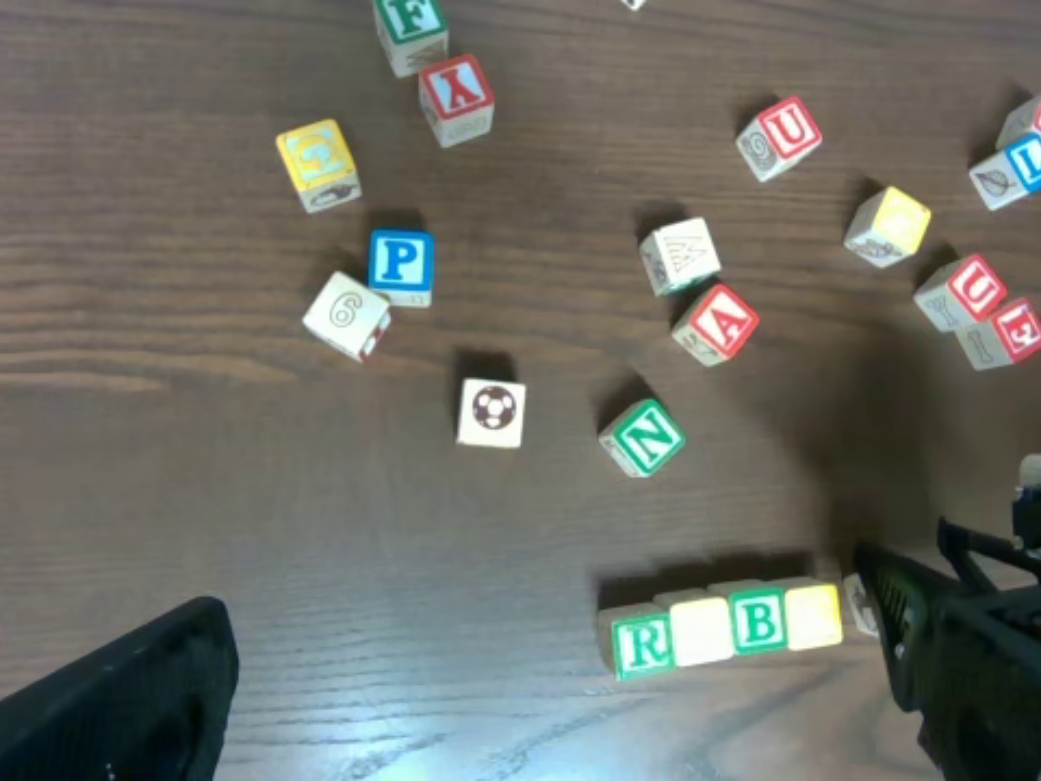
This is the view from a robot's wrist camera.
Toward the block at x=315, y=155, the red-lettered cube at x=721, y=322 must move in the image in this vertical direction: up.
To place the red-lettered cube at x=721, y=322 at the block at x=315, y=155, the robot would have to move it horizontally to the left in the image.
